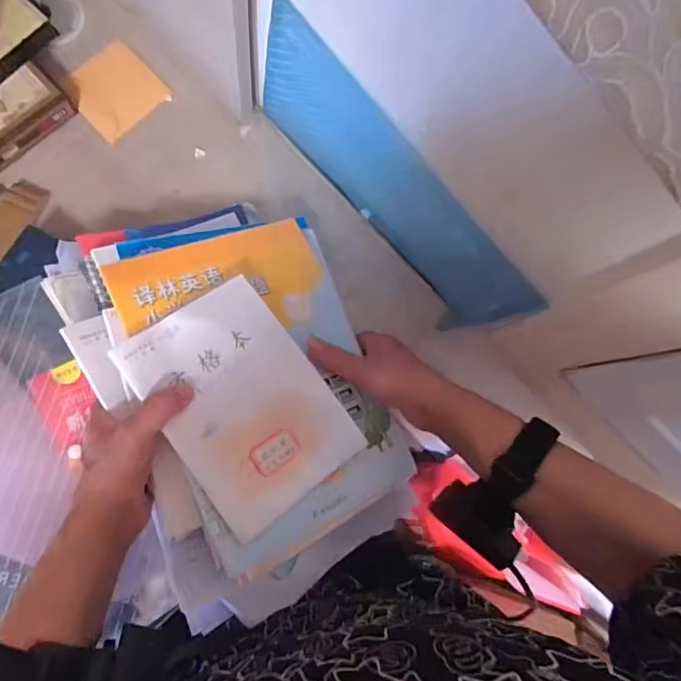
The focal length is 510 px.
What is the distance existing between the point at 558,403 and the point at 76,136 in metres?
0.544

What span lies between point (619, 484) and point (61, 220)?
1.738ft

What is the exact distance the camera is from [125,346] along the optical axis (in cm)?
37.8

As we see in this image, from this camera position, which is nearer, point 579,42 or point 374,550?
point 579,42

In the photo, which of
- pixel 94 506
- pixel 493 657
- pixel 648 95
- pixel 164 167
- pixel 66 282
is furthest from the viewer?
pixel 164 167

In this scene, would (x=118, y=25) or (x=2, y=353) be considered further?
(x=118, y=25)

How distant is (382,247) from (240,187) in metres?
0.165

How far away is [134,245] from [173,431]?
0.562ft

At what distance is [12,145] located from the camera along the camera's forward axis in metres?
0.491

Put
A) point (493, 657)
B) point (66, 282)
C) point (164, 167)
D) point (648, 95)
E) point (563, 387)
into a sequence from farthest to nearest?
point (164, 167) > point (563, 387) > point (66, 282) > point (493, 657) > point (648, 95)

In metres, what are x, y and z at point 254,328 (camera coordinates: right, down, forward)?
(-0.070, -0.010, 0.406)

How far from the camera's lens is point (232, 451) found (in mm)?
384

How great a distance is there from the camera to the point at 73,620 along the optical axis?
0.993ft

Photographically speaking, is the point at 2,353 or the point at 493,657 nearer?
the point at 493,657

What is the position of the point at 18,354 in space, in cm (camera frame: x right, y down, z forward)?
(-29.0, 1.3, 43.9)

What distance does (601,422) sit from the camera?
463 millimetres

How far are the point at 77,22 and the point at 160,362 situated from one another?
41.2 cm

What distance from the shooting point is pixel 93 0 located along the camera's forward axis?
0.543m

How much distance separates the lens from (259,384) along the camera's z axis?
401mm

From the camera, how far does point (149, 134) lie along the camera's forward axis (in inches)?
20.86

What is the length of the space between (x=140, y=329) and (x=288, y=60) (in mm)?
268

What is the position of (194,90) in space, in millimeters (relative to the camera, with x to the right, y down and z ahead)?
(-158, -268, 542)

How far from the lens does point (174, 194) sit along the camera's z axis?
1.743ft
